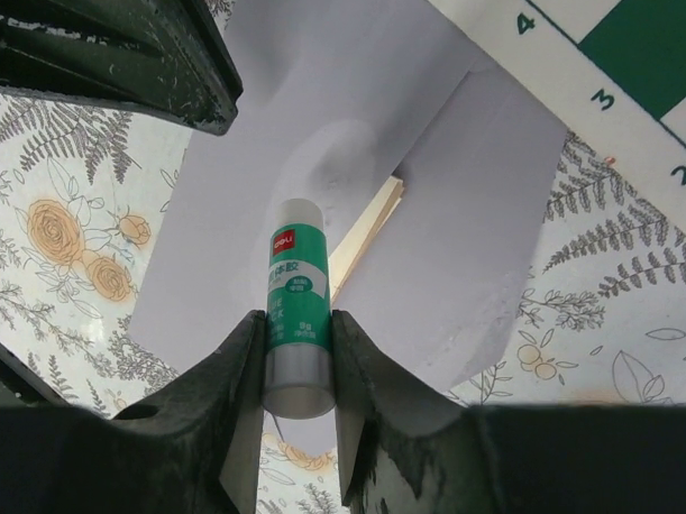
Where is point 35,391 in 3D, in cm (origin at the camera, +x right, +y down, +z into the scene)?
(-21.8, 9.5, 32.4)

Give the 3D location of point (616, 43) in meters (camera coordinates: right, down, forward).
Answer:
(0.088, -0.069, 0.165)

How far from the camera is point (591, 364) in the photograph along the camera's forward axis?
209 mm

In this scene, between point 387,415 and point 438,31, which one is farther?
point 438,31

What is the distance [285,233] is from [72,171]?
15.5 cm

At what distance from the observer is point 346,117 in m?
0.196

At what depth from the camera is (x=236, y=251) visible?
0.766ft

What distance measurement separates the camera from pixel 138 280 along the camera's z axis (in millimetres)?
257

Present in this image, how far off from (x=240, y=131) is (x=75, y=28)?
0.089 metres

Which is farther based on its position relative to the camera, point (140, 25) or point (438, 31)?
point (438, 31)

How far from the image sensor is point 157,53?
13.7cm

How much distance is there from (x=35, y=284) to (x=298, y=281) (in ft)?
0.736

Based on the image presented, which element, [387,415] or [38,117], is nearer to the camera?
[387,415]

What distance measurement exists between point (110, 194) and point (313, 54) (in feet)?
0.423

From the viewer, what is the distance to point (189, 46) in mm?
137

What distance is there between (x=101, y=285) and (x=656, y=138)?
267 millimetres

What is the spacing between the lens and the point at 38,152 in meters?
0.244

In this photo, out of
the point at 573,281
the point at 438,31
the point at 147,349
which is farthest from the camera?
the point at 147,349

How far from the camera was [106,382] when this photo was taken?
0.971 ft

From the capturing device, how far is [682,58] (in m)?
0.162

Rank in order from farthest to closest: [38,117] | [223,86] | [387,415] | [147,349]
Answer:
[147,349]
[38,117]
[223,86]
[387,415]

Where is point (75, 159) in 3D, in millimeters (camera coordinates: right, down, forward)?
(-138, -50, 239)

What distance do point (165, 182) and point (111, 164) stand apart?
32 mm
